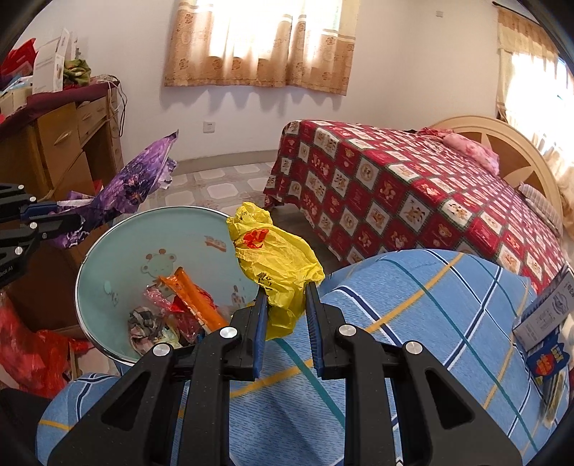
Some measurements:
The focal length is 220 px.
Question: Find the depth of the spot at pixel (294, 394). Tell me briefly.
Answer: From the viewpoint of this photo, the spot at pixel (294, 394) is 114 millimetres away.

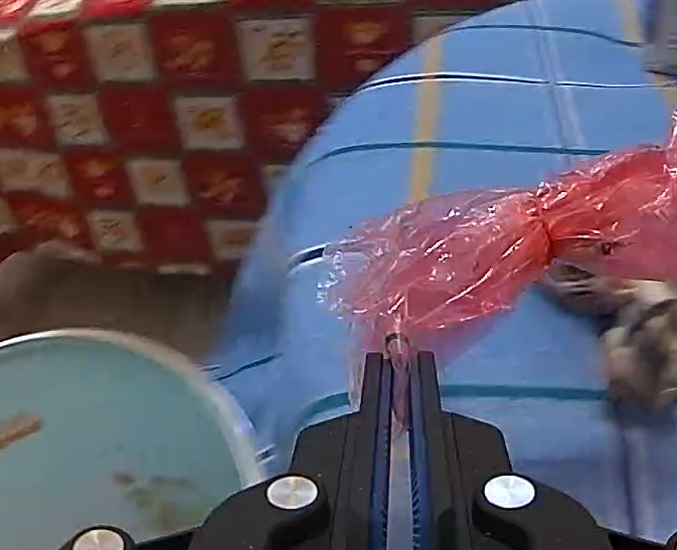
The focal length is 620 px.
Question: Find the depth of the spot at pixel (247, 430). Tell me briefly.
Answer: From the viewpoint of this photo, the spot at pixel (247, 430) is 225 millimetres away.

